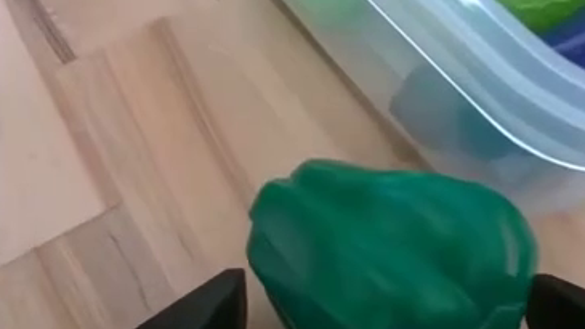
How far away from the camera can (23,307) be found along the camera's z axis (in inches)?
4.89

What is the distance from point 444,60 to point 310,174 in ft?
0.107

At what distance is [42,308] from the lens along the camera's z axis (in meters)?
0.124

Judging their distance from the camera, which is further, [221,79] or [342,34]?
[221,79]

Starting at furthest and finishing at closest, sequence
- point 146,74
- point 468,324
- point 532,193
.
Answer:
point 146,74
point 532,193
point 468,324

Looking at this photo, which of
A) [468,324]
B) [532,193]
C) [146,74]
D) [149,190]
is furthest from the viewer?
[146,74]

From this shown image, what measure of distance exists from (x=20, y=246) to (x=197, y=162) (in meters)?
0.048

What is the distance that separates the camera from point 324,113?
147mm

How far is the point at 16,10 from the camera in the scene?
0.574ft

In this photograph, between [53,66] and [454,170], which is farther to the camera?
[53,66]

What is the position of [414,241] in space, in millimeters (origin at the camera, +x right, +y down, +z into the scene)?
(19, 12, 81)

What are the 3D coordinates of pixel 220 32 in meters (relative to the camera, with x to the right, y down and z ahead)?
(-0.021, -0.040, 0.165)

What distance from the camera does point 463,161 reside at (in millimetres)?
118

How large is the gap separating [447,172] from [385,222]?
5.2cm

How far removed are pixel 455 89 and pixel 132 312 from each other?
8.8cm

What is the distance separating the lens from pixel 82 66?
0.529ft

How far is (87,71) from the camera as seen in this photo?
6.31 inches

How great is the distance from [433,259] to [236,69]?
9.6 cm

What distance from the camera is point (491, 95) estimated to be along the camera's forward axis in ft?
0.231

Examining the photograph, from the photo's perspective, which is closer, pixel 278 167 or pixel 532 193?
pixel 532 193

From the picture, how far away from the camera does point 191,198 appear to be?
0.446ft

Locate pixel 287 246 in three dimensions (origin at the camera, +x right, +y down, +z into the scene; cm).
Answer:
(-0.1, 1.4, 9.0)
